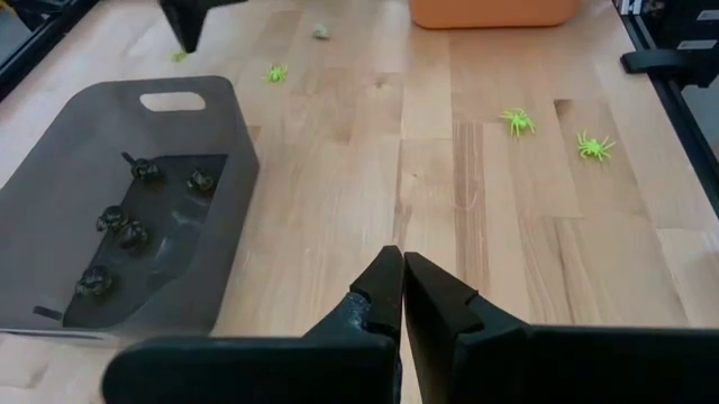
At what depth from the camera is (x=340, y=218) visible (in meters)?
0.295

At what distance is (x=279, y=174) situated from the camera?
1.074 ft

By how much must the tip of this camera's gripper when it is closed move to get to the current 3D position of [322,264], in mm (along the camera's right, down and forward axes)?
(-40, 25, 164)

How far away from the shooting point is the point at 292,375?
0.036 meters

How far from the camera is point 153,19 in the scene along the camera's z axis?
51.3 centimetres

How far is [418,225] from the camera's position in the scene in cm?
28.3

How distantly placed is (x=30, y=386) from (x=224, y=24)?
0.440 meters

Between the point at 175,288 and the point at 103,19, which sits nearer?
the point at 175,288

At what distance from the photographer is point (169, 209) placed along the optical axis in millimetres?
315

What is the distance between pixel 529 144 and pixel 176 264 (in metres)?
0.309

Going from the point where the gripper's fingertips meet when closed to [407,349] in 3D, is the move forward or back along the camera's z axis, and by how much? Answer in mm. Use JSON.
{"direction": "forward", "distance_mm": 124}

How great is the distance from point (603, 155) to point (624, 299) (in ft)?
0.410

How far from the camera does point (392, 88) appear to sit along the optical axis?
1.232 ft

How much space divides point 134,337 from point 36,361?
0.418 feet

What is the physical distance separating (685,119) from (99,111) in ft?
1.643

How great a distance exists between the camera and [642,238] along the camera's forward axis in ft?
0.843

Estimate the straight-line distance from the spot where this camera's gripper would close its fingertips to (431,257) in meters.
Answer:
0.163

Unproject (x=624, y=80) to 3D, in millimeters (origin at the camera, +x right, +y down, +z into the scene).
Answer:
(252, -120, 346)

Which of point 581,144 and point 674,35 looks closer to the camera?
point 581,144

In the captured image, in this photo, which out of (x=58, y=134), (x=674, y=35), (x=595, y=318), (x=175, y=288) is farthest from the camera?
(x=674, y=35)

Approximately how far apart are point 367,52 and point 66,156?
0.305 meters

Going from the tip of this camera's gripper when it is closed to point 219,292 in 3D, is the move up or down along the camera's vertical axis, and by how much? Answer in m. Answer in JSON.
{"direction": "down", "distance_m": 0.043}

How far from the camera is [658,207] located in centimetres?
26.9

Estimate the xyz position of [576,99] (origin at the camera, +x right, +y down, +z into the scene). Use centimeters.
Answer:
(20.2, -10.0, 33.9)

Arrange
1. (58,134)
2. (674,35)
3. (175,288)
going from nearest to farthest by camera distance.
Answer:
(175,288)
(58,134)
(674,35)

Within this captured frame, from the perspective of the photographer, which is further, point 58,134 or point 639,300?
point 58,134

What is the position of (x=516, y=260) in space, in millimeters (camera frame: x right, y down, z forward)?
(109, 40, 258)
